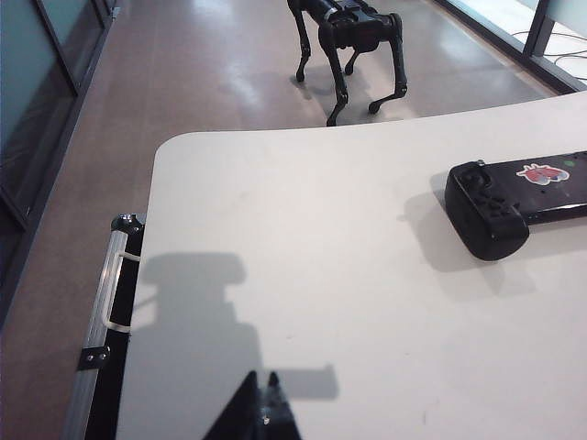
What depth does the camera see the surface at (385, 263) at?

388 mm

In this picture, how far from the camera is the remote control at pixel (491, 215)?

367 mm

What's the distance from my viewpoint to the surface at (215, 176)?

492 mm

